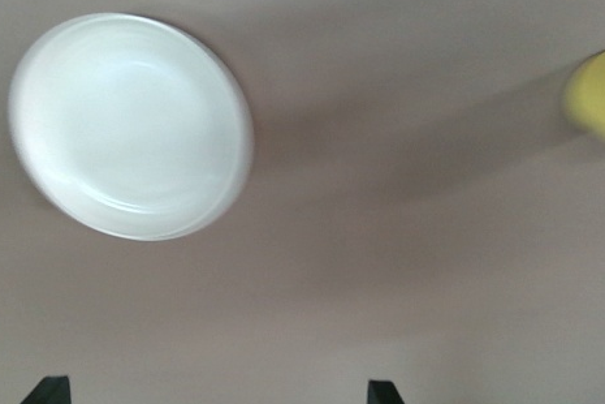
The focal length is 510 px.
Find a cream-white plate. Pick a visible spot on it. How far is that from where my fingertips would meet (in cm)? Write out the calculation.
Where the fingertips would meet: at (223, 390), depth ~ 16.4 cm
Cream-white plate: at (130, 119), depth ~ 44.0 cm
Ahead = object depth - fingertip depth = 44.0 - 16.4 = 27.6 cm
Right of the fingertips ~ -10.0 cm
Down from the fingertips ~ -13.6 cm
Straight-line distance = sqrt(ahead**2 + right**2 + down**2) = sqrt(27.6**2 + (-10.0)**2 + (-13.6)**2) = 32.4 cm
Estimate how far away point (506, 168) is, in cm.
44.2
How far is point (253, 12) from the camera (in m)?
0.40
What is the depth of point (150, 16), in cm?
40.5
